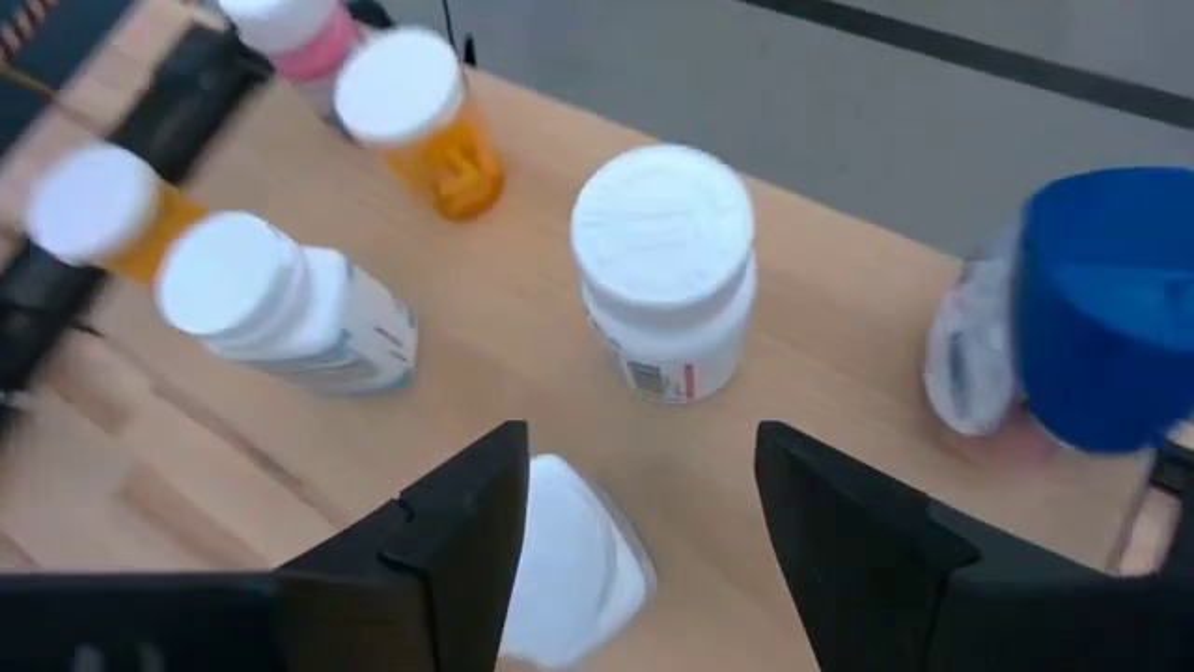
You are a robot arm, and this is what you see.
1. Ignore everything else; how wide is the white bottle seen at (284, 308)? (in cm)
around 4.3 centimetres
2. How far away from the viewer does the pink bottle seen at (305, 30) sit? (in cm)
around 23.1 centimetres
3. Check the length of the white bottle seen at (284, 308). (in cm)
around 8.9 centimetres
